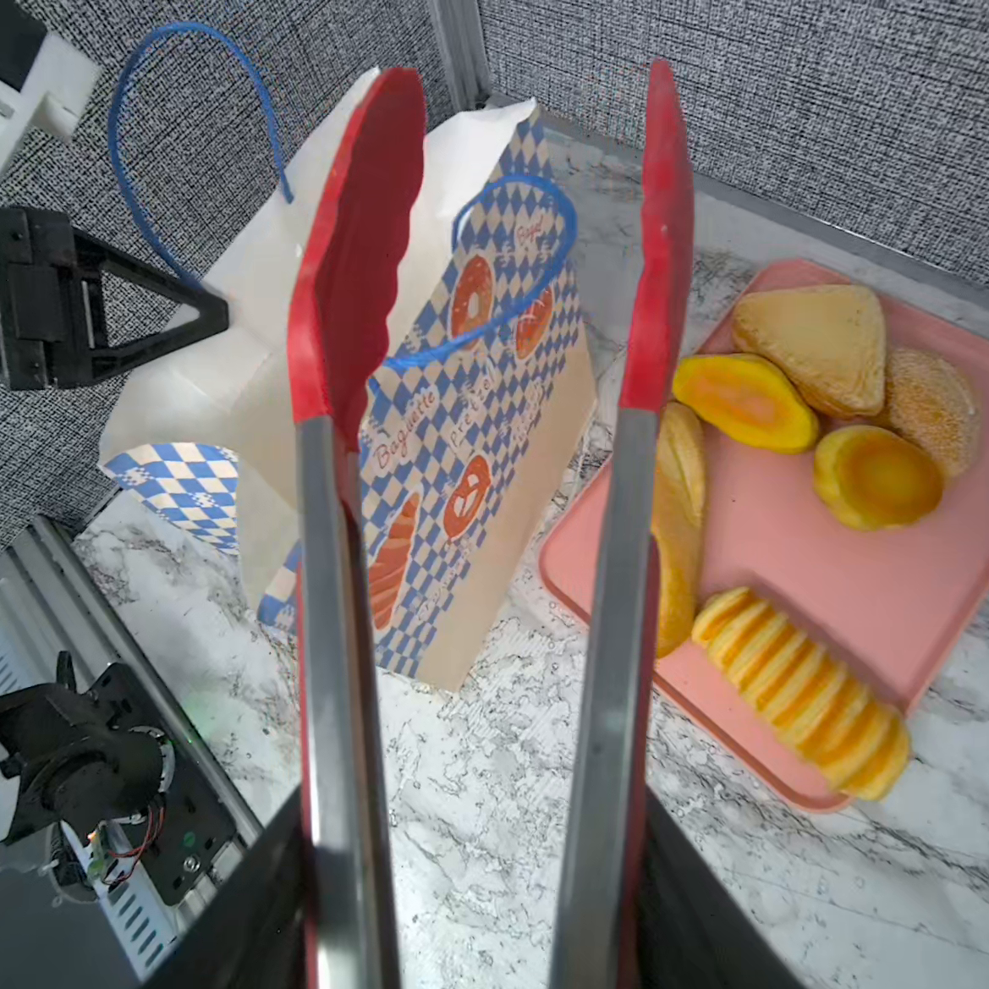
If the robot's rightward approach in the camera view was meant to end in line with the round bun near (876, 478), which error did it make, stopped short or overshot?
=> stopped short
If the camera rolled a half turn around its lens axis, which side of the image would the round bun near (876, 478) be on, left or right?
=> left
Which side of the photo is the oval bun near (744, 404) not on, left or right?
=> left
